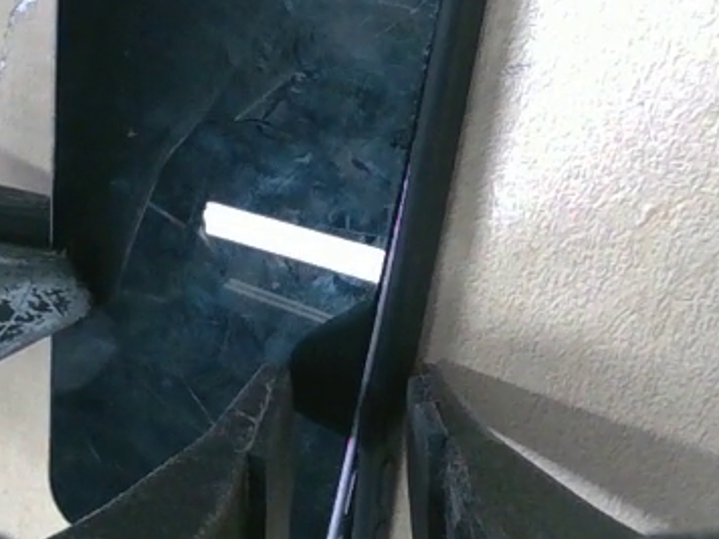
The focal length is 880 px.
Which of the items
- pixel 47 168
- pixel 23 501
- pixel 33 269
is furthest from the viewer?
pixel 23 501

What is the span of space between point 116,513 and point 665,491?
8.7 cm

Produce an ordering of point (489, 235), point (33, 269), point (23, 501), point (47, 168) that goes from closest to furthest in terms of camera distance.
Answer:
1. point (489, 235)
2. point (33, 269)
3. point (47, 168)
4. point (23, 501)

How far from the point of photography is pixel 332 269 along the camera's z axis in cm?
14.1

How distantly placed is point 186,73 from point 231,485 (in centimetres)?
7.7

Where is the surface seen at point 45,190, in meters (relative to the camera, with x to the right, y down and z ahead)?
(-0.071, -0.018, 0.198)

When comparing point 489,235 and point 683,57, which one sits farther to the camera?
point 489,235

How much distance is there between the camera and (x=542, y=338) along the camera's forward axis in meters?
0.137

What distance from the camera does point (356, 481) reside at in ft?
0.507

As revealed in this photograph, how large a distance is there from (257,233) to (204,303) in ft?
0.067

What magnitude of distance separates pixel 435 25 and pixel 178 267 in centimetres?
6.8

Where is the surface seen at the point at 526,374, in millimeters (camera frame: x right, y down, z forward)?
(27, 17, 141)

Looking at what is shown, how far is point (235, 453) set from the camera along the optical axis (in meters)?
0.100

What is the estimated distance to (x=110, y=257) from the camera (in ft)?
0.555

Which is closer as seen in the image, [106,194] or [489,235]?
[489,235]

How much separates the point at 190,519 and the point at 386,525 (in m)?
0.093

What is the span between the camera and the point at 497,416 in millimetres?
147

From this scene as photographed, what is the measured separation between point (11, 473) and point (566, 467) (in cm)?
18.4

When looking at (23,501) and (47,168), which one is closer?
(47,168)

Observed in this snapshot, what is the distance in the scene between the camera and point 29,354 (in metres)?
0.230

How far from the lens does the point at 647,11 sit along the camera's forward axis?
4.37 inches

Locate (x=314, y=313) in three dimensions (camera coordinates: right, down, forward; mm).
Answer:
(-8, 7, 146)

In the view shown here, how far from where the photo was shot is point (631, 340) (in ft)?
0.420
